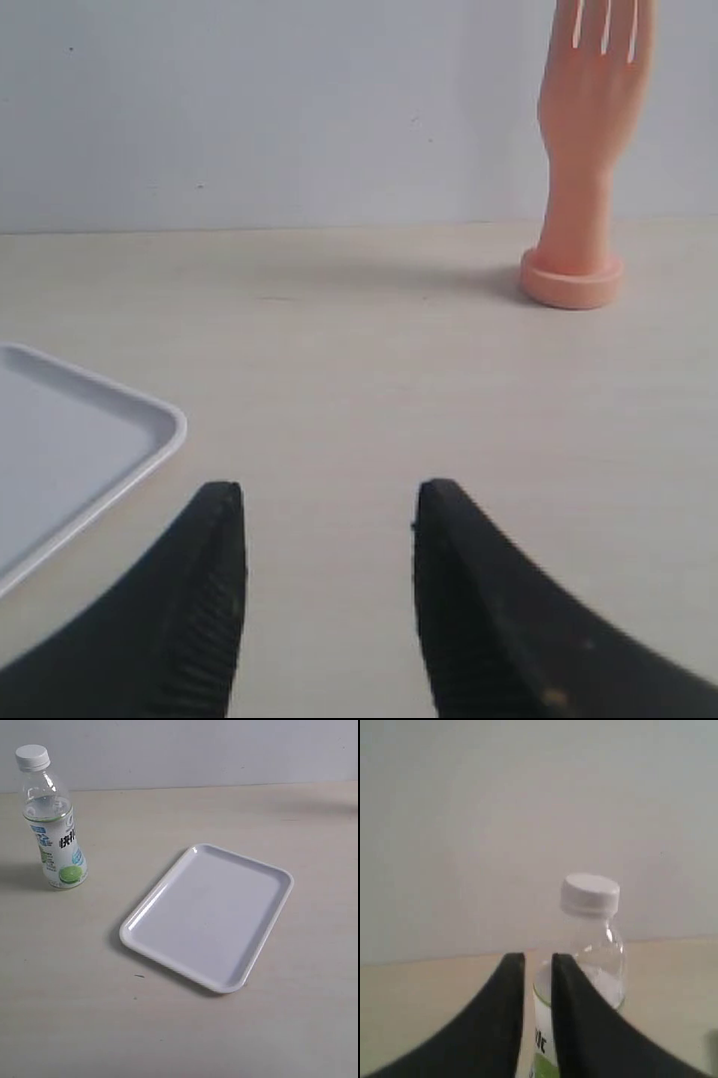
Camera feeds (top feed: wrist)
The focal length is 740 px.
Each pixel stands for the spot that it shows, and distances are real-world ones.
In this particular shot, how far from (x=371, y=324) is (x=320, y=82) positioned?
23.1 cm

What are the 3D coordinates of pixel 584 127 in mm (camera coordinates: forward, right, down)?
(490, 148, -152)

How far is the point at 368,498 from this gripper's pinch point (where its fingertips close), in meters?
0.270

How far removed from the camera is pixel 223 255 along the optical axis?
2.122 feet

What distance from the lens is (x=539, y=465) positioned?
1.338 feet

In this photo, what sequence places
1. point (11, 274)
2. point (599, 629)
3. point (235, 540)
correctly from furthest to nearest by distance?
point (11, 274) > point (235, 540) > point (599, 629)

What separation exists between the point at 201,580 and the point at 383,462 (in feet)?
1.075

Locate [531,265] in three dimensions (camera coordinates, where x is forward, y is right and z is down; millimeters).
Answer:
(571, 132, -72)

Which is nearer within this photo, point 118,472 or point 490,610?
point 490,610

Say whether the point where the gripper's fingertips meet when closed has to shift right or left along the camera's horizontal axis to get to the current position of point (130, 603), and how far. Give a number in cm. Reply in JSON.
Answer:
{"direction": "left", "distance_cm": 2.1}

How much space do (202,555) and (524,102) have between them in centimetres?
61.9

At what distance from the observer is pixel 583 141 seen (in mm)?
496

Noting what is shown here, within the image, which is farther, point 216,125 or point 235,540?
point 216,125

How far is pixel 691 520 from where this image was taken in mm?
376

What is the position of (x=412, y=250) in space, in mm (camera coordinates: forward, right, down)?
(651, 47, -96)

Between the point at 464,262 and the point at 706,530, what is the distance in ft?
1.035

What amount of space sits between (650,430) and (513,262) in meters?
0.229

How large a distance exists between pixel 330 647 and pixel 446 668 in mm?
229

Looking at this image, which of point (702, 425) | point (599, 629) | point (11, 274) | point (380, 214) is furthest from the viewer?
point (380, 214)

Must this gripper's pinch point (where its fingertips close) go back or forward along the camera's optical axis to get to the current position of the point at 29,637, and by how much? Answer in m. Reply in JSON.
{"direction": "forward", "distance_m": 0.194}

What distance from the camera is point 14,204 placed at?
680mm

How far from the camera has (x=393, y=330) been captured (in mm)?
533

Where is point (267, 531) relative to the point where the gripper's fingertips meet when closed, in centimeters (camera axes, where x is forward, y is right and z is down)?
(24.5, -4.1, 5.6)

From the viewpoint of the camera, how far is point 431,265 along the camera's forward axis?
624 millimetres

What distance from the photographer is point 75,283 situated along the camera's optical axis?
23.71 inches

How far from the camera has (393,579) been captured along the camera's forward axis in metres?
0.344
